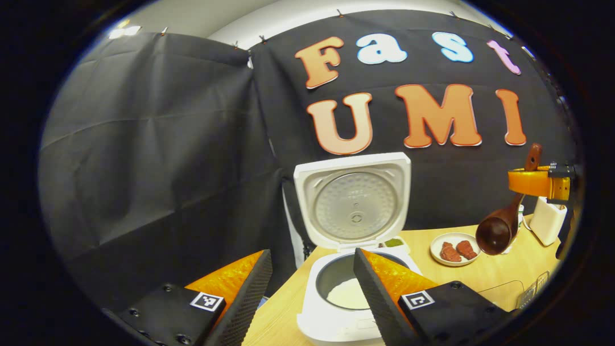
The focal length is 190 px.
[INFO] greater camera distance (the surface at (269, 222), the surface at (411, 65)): the surface at (269, 222)
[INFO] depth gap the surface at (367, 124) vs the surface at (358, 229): 0.365 m
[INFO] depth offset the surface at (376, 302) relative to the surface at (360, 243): -0.331 m
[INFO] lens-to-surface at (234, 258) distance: 0.708 m
